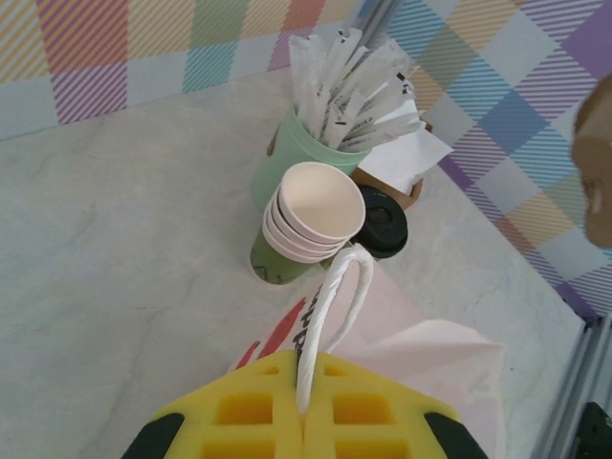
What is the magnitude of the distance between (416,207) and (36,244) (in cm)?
54.7

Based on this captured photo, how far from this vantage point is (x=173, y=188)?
480 millimetres

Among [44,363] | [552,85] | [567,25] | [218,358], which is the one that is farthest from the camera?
[552,85]

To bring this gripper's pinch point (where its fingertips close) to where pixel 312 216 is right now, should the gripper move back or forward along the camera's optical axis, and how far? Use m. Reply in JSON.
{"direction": "forward", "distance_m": 0.307}

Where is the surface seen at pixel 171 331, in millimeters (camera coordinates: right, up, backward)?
(-136, -106, -396)

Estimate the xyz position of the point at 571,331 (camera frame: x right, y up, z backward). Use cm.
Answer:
(47.6, -17.7, -65.2)

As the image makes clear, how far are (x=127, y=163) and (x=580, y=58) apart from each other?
0.691 metres

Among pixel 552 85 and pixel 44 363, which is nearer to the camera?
pixel 44 363

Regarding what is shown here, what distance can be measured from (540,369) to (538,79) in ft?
1.562

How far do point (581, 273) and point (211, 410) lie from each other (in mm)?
858

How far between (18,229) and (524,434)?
2.201 feet

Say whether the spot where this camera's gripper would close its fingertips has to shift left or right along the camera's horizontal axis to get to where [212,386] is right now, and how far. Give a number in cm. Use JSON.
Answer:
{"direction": "left", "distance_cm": 1.8}

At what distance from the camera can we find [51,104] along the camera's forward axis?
16.87 inches

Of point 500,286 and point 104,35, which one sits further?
point 500,286

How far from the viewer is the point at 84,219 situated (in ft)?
1.369

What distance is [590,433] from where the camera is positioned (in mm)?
540

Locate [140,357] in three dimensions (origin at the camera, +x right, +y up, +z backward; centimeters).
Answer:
(-16.0, -12.6, -37.2)

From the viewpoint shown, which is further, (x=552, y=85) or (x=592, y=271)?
(x=592, y=271)

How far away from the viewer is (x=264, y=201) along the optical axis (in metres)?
0.500

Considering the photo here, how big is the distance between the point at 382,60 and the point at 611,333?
684 millimetres

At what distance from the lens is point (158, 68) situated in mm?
495

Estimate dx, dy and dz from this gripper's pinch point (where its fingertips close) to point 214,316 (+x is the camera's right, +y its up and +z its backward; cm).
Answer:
(-9.7, -6.1, -32.9)

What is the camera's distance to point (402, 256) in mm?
578

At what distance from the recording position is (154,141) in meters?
0.505

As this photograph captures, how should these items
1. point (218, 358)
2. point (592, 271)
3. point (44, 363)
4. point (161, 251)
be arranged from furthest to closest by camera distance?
point (592, 271) > point (161, 251) > point (218, 358) > point (44, 363)

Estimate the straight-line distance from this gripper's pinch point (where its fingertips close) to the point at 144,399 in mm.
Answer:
328

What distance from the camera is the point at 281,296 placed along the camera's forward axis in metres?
0.466
